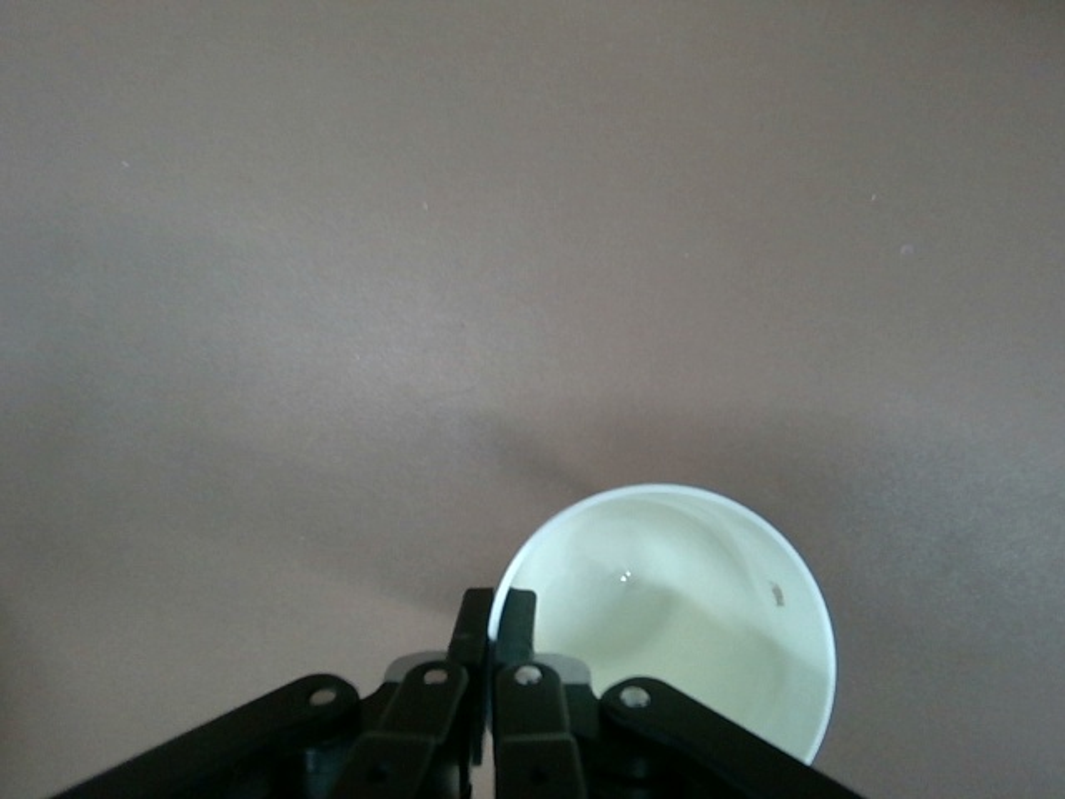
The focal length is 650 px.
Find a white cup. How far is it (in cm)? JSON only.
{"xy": [671, 583], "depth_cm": 20.1}
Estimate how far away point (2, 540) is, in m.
0.258
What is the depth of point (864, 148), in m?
0.234
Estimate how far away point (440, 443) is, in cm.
24.5
